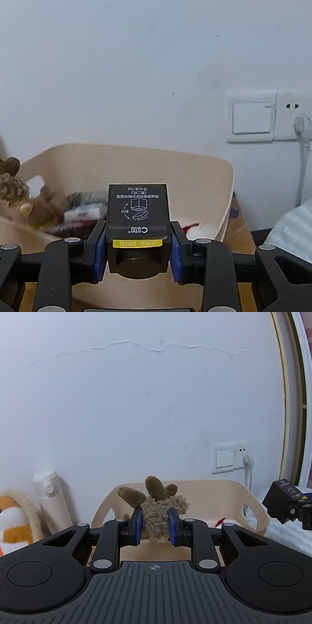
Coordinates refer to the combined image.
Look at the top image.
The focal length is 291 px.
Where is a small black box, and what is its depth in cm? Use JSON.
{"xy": [137, 220], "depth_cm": 12.4}
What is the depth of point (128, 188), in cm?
13.8
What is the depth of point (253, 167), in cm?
50.2
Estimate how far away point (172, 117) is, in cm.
47.1
